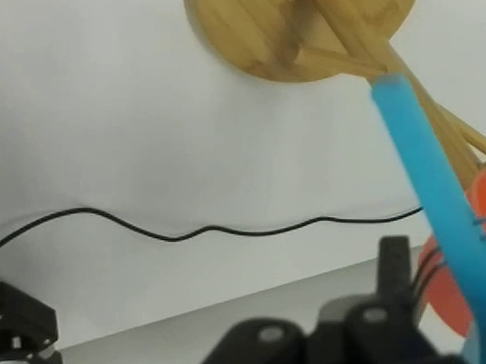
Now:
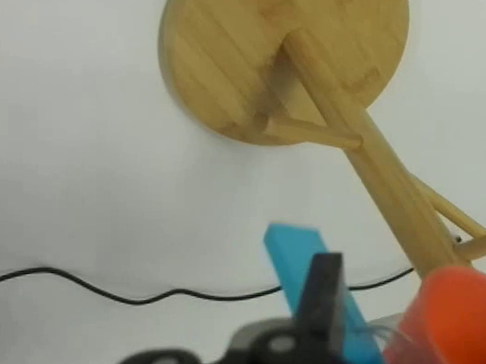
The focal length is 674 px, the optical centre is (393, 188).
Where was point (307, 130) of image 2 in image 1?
[334, 59]
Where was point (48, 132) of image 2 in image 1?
[81, 76]
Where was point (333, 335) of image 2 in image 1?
on the gripper
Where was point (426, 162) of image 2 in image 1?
[445, 95]
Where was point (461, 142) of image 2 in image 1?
[479, 75]
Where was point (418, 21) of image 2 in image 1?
out of view
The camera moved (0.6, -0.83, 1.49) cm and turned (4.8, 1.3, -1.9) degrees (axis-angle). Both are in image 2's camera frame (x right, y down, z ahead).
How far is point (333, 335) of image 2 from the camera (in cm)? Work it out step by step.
In image 1: it moves with the camera, so can't triangulate
Depth ≈ 13.0 cm
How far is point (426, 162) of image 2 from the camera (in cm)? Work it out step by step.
In image 1: (445, 95)
Lens distortion: small
Corrected for the turn = (445, 95) rotated by (-4.8, -1.3, 1.9) degrees = (431, 154)
Parallax in y = 154 − 162 = -8 px, too small to triangulate
Depth ≈ 57.4 cm
